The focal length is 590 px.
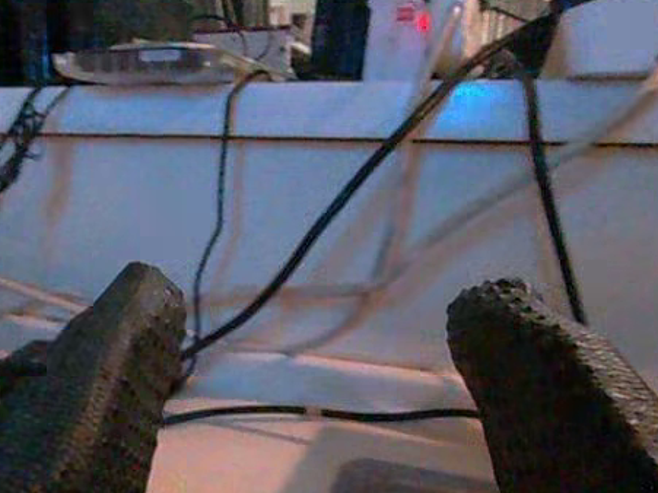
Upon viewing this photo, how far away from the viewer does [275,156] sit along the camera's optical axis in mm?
387

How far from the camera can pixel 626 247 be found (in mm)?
347

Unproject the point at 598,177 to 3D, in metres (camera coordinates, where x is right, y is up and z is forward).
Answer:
(0.152, 0.039, 0.343)

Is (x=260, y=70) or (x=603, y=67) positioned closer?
(x=603, y=67)

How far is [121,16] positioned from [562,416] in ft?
1.703

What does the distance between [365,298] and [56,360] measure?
334 millimetres

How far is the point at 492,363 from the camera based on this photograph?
9.2 centimetres

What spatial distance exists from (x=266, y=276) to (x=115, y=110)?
0.161 m

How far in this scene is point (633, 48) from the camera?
1.016 ft

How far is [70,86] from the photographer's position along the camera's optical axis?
0.416 meters

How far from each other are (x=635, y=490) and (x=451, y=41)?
33.2 cm

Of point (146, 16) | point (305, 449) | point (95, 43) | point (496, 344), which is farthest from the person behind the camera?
point (146, 16)

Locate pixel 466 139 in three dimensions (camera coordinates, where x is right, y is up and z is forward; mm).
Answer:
(79, 63, 350)

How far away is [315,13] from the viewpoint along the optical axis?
1.440 feet

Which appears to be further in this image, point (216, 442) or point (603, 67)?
point (216, 442)

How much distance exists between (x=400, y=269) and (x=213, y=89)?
0.171 meters

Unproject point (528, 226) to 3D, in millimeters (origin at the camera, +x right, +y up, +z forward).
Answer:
(117, 11, 354)

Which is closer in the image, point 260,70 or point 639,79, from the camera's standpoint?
point 639,79

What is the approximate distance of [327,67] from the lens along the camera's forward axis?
0.441 meters

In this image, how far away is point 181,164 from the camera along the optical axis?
40.7cm

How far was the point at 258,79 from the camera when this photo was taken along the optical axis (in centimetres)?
39.2

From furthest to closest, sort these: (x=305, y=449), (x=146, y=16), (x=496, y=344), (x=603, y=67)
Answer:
(x=146, y=16) > (x=305, y=449) > (x=603, y=67) > (x=496, y=344)

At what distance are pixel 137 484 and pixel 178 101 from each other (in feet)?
1.167
